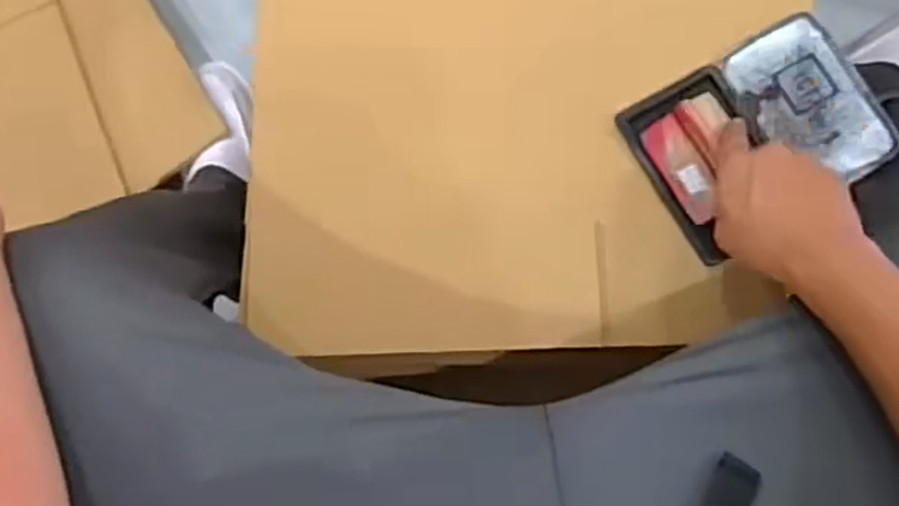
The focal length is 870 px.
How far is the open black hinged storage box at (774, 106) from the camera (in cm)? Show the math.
Endpoints: (658, 198), (861, 77)
Physical size ≈ 19.2 cm
Size in the image = √((861 - 658)² + (198 - 77)²) = 236 px
Depth = focal length × physical size / size in the image = 870 × 19.2 / 236 = 70.8 cm
